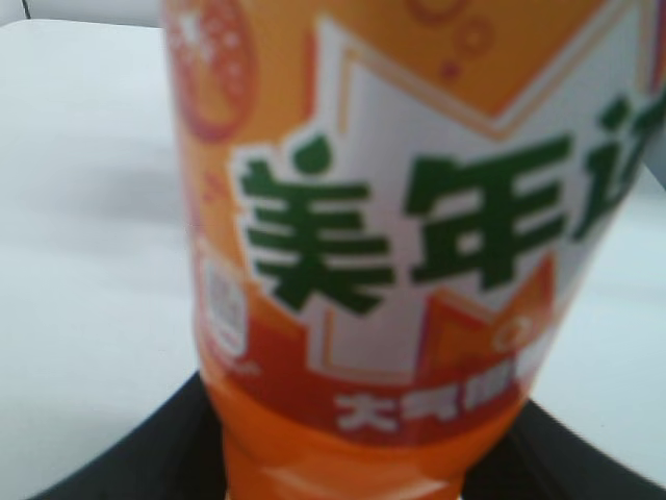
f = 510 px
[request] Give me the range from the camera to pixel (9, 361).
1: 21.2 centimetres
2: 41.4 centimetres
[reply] 1
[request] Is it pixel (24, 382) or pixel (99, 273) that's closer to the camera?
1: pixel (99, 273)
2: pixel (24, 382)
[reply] 2
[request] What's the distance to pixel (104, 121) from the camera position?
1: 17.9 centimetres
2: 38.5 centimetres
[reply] 2
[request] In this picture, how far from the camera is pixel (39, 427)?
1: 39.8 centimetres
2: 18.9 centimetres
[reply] 2
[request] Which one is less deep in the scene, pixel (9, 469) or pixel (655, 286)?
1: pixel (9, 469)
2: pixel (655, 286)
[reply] 1
